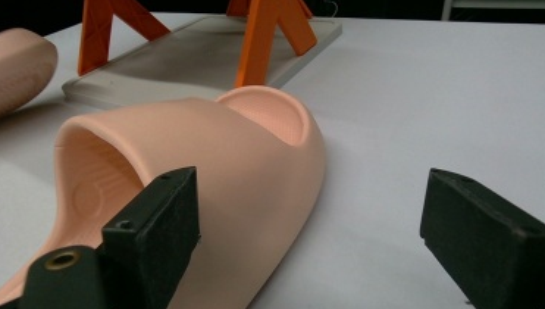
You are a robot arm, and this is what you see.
**Question:** is the camera less than 5 inches away from the surface at (260, 112)
Return a boolean.
**Answer:** false

**Question:** Which would the camera see as farther away: the surface at (322, 167) or the surface at (467, 13)?
**Answer:** surface at (467, 13)

**Question:** How far away does the surface at (444, 144) sit from the point where this was shot in inches? Roughly is fine. Just the number.
**Answer:** 8

